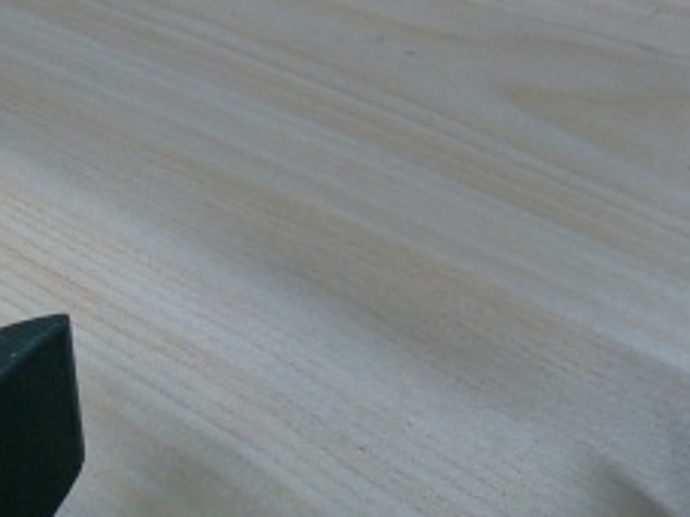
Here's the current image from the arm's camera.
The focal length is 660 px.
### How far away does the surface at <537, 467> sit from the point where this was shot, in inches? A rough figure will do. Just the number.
4

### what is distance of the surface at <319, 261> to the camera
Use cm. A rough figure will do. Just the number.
13

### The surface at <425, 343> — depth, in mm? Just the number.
120

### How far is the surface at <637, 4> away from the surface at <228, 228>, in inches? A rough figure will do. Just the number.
5

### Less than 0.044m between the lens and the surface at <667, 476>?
no

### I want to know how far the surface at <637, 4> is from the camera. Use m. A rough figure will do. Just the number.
0.18

